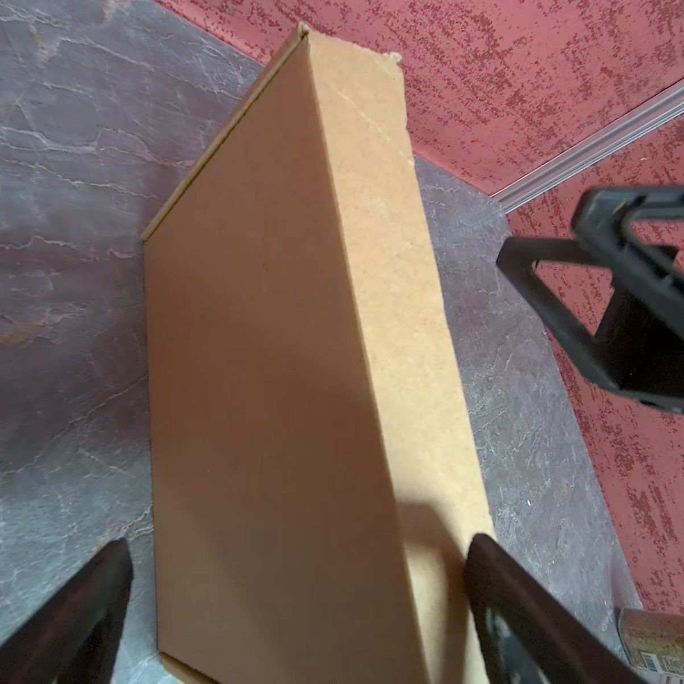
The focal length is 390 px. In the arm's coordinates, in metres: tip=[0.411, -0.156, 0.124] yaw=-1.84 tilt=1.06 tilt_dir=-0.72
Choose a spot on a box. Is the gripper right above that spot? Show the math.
Box: pixel (287, 354)
Going straight down, the gripper lands at: (136, 549)
Gap right in the image ≈ 0.003 m
Gap up in the image ≈ 0.055 m
Image right, in the arm's axes = (cos(yaw), sin(yaw)) = (cos(-1.84), sin(-1.84)) = (-0.266, -0.964)
Image up, in the arm's axes = (-sin(yaw), cos(yaw)) = (0.964, -0.266)
Move = gap right · image right + gap up · image up = 0.003 · (-0.266, -0.964) + 0.055 · (0.964, -0.266) = (0.052, -0.018) m
Goal = tip + move = (0.411, -0.156) + (0.052, -0.018) = (0.463, -0.174) m
Distance to move = √(0.052² + (-0.018)²) = 0.055 m
Lined up (within 0.02 m)? 0.055 ≥ 0.02, so no
